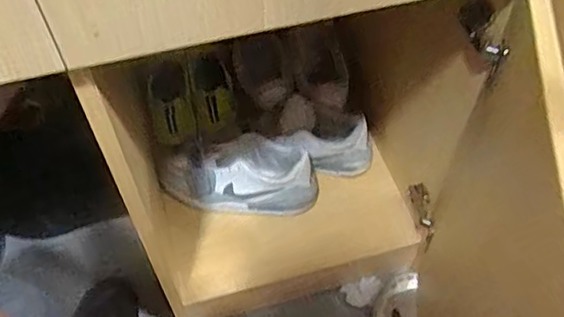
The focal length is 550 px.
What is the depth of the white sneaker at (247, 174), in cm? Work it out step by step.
Edges: (156, 168), (316, 176)
Real size across the line of sight ≈ 26.0 cm
Apparent size = √((316 − 156)² + (176 − 168)²) = 160 px
Distance = focal length × real size ÷ apparent size = 550 × 26.0 ÷ 160 = 89.4 cm
